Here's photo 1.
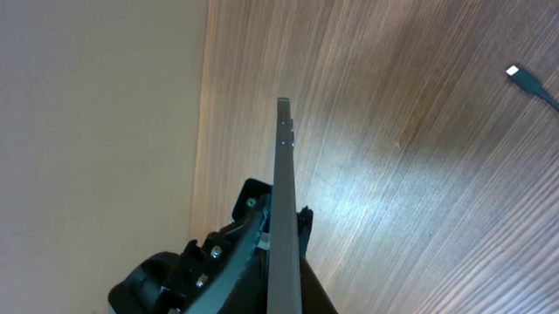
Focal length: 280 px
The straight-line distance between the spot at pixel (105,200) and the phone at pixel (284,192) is 53.5 centimeters.
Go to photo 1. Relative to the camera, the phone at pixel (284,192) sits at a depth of 9.8 centimeters.
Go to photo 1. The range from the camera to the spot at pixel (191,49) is 51.3 centimeters.
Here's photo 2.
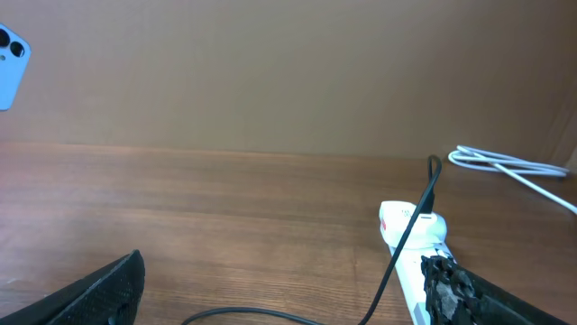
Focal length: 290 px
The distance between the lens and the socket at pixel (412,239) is 33.6 centimeters.
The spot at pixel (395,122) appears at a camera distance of 61.0 centimeters.
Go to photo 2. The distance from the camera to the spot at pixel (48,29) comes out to 57.5 centimeters.
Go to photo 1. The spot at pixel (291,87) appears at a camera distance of 43.7 centimeters.
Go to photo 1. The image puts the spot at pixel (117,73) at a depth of 43.1 centimeters.
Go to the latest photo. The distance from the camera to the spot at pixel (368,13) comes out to 52.6 centimeters.
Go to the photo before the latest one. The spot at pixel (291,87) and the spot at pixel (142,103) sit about 26.0 centimeters from each other.
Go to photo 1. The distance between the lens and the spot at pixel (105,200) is 52.1 centimeters.
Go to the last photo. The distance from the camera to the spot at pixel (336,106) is 60.5 centimeters.
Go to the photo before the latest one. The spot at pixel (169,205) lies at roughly 67.0 centimeters from the camera.
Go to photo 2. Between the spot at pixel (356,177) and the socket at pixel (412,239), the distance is 22.7 centimeters.
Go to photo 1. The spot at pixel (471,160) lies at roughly 31.5 centimeters from the camera.
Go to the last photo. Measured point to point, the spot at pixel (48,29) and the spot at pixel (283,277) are 65.9 centimeters apart.
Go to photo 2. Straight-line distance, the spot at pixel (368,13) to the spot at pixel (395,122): 21.8 centimeters.
